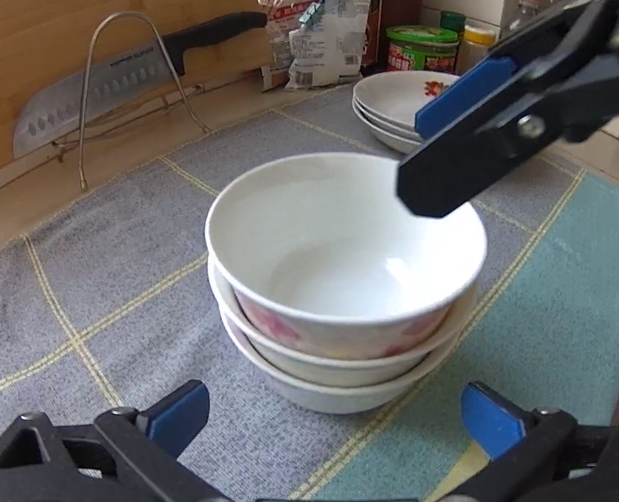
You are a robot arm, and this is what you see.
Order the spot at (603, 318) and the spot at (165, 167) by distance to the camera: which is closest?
the spot at (603, 318)
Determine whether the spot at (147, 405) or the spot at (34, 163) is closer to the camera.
the spot at (147, 405)
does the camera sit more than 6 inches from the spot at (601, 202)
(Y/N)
Y
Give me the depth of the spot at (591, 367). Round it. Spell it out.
eight inches
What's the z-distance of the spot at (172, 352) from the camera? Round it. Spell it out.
nine inches
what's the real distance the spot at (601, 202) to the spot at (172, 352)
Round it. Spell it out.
sixteen inches
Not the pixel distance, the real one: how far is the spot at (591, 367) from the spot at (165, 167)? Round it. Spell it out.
fifteen inches
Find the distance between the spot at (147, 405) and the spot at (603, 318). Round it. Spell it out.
eleven inches
